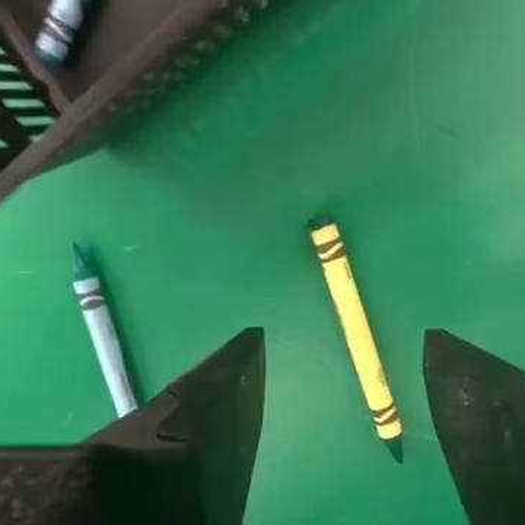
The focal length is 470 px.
Query: From which side of the photo should a sideways-moving cover start so that the teal crayon at pixel <101, 327> stays visible longer than the yellow crayon at pixel <356, 336>, left or right?
Result: right
Query: For a person standing opposite the camera and facing it, which side of the yellow crayon at pixel <356, 336> is the teal crayon at pixel <101, 327> on from their point of view, right or left?
Result: right
